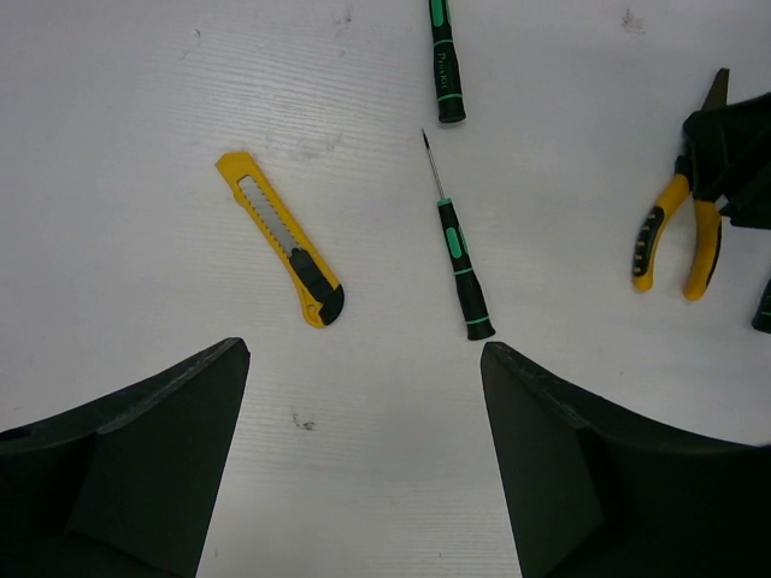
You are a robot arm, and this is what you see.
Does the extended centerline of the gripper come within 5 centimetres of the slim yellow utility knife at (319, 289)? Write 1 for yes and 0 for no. 0
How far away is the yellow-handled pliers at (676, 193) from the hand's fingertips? The gap from the gripper tips to the yellow-handled pliers at (676, 193) is around 29.3 centimetres.
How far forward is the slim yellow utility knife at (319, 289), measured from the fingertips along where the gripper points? The approach depth from the fingertips to the slim yellow utility knife at (319, 289) is about 11.8 centimetres.
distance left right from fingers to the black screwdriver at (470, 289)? Taken left-right from the claw, the black screwdriver at (470, 289) is located 6.5 centimetres to the right.
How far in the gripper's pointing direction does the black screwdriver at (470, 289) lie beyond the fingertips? The black screwdriver at (470, 289) lies ahead of the gripper tips, along the gripper axis, by 12.3 centimetres.
